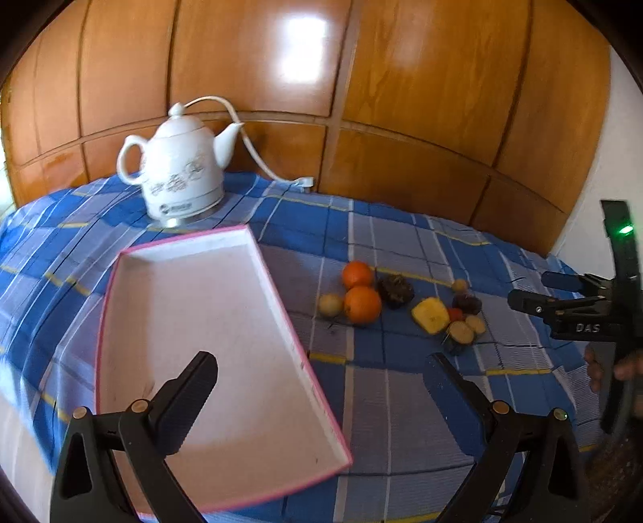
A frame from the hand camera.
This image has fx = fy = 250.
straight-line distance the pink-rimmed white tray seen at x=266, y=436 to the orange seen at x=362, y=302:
15.9 centimeters
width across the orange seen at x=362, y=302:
4.0 centimeters
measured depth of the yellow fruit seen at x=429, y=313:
27.5 centimeters
